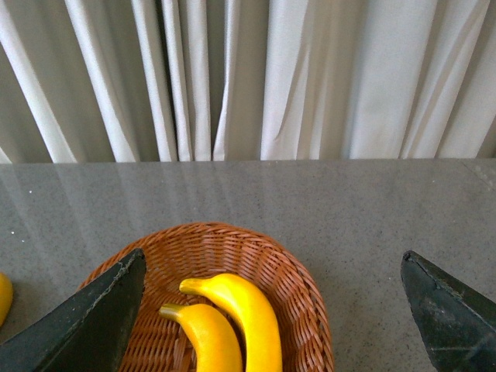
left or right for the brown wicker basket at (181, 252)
left
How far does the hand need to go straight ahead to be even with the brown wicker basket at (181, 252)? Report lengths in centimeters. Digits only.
20.7
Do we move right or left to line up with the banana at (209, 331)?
left
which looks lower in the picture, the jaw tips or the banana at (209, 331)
the banana at (209, 331)
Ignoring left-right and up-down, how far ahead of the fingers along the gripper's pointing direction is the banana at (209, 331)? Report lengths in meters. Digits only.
0.101
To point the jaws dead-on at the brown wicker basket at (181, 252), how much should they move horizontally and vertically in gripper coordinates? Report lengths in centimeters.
8.8 to the left, 18.1 down
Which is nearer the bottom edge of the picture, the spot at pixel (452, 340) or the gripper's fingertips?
the spot at pixel (452, 340)
